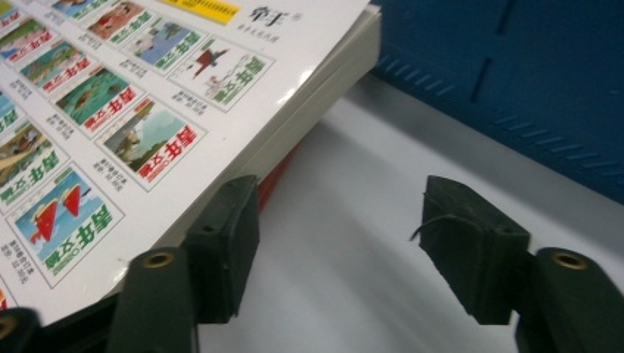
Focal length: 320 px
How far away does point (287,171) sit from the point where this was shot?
16.2 cm
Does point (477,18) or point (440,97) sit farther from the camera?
point (440,97)
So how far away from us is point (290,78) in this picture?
12.0 cm
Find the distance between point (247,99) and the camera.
12.2 cm
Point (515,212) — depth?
13.6 cm
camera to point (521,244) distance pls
6.7 cm
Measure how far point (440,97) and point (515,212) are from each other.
6.5 cm
